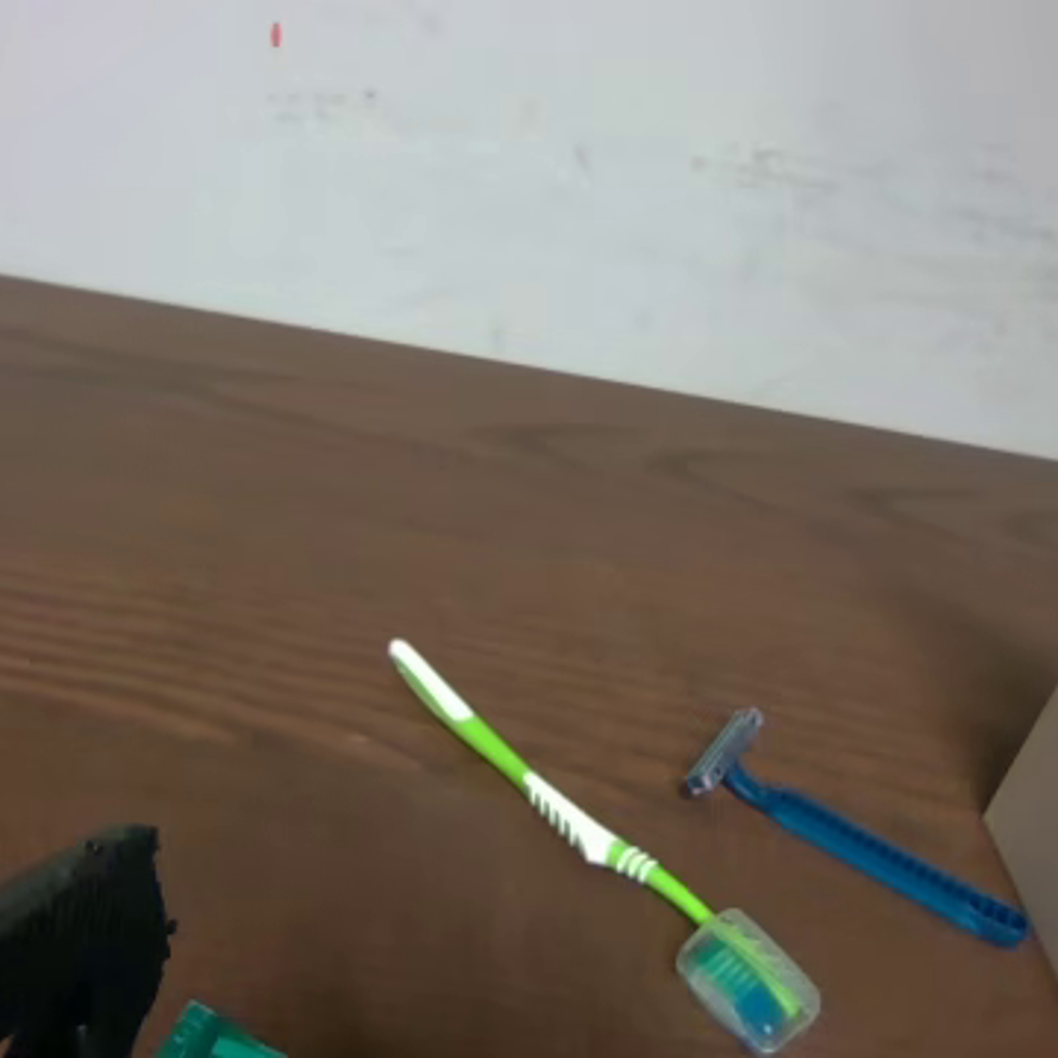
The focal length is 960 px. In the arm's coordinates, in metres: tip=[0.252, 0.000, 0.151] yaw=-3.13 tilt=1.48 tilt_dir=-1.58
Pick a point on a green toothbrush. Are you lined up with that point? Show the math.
Green toothbrush: at (759, 997)
Spot straight below the gripper: below the picture
Gap right in the picture: about 0.074 m
Gap up in the picture: about 0.089 m
Picture right, in the arm's axes = (cos(yaw), sin(yaw)) = (cos(-3.13), sin(-3.13)) = (-1.000, -0.012)
Picture up, in the arm's axes = (-sin(yaw), cos(yaw)) = (0.012, -1.000)
Move = gap right * picture right + gap up * picture up = 0.074 * (-1.000, -0.012) + 0.089 * (0.012, -1.000) = (-0.073, -0.090) m
New position = tip + move = (0.252, 0.000) + (-0.073, -0.090) = (0.179, -0.090) m
Length of the move = sqrt((-0.073)^2 + (-0.090)^2) = 0.116 m
Lined up (within 0.02 m)? 0.116 >= 0.02, so no
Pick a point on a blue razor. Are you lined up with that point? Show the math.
Blue razor: at (891, 865)
Spot straight below the gripper: below the picture
Gap right in the picture: about 0.129 m
Gap up in the picture: about 0.146 m
Picture right, in the arm's axes = (cos(yaw), sin(yaw)) = (cos(-3.13), sin(-3.13)) = (-1.000, -0.012)
Picture up, in the arm's axes = (-sin(yaw), cos(yaw)) = (0.012, -1.000)
Move = gap right * picture right + gap up * picture up = 0.129 * (-1.000, -0.012) + 0.146 * (0.012, -1.000) = (-0.127, -0.148) m
New position = tip + move = (0.252, 0.000) + (-0.127, -0.148) = (0.125, -0.148) m
Length of the move = sqrt((-0.127)^2 + (-0.148)^2) = 0.195 m
Lined up (within 0.02 m)? 0.195 >= 0.02, so no
